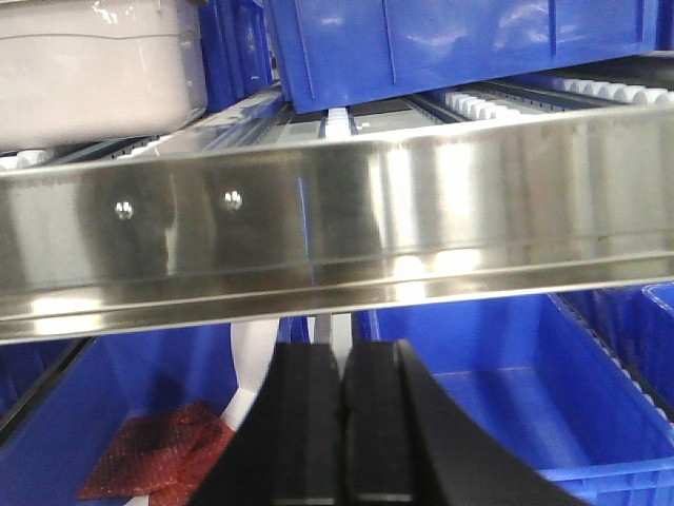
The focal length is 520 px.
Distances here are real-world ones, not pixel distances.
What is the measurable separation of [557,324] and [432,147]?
68.4 centimetres

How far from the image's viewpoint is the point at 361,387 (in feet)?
0.32

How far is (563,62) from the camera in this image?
0.60 metres

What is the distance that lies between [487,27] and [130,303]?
1.624 ft

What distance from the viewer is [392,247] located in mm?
268

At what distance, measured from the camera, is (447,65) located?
23.87 inches

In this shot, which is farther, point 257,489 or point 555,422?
point 555,422

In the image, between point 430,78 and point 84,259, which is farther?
point 430,78

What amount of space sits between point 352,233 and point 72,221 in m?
0.14

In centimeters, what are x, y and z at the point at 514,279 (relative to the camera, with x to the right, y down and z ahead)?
(9.3, 2.4, 27.6)

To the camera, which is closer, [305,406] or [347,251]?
[305,406]

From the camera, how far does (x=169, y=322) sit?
10.92 inches

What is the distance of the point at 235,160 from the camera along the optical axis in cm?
25.2

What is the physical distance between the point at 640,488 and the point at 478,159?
1.592ft

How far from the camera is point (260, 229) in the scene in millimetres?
264

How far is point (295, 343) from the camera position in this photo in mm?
109

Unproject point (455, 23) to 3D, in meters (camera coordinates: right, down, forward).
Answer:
(0.132, -0.235, 0.586)

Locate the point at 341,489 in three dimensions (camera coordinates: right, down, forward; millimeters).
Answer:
(1, 35, 71)

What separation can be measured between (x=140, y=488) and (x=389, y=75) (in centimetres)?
67.8

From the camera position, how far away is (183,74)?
53.1 centimetres

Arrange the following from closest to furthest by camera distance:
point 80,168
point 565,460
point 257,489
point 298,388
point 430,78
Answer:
point 257,489, point 298,388, point 80,168, point 430,78, point 565,460

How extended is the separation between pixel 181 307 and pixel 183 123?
0.32 meters

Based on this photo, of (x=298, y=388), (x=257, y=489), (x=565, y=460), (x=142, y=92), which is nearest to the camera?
(x=257, y=489)
